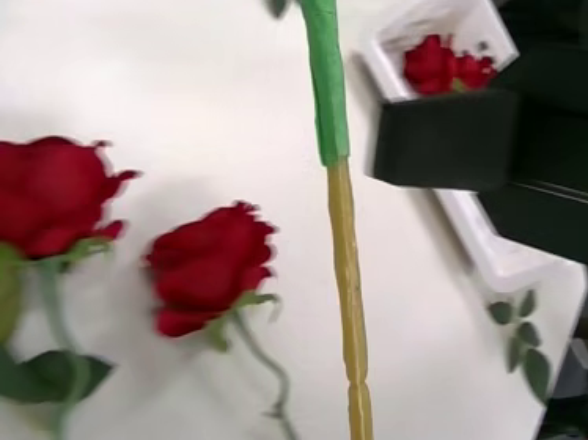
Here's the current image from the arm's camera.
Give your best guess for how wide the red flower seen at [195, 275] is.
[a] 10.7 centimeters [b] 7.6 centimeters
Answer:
b
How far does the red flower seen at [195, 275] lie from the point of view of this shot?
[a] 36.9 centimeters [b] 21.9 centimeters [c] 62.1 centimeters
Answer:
a
